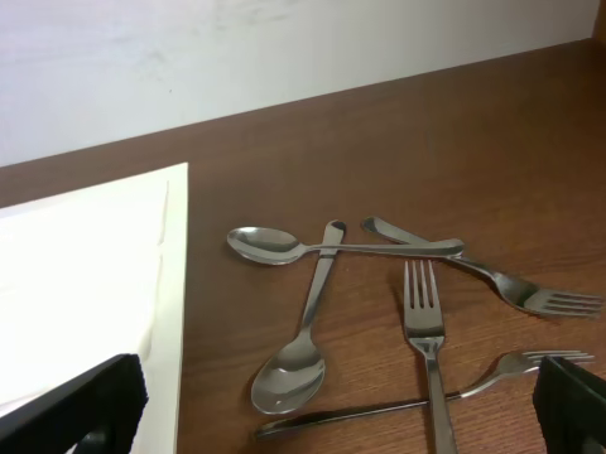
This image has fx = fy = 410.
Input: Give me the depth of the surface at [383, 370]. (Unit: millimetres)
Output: It's 255 millimetres away.
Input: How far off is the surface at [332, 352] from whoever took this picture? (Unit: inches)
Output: About 10.7 inches from the camera.
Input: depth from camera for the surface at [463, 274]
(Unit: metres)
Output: I'd say 0.301 metres.
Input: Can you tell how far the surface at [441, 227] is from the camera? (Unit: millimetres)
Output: Roughly 344 millimetres from the viewpoint.
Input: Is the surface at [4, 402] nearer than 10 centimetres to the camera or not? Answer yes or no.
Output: No.
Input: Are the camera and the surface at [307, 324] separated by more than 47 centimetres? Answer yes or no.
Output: No.
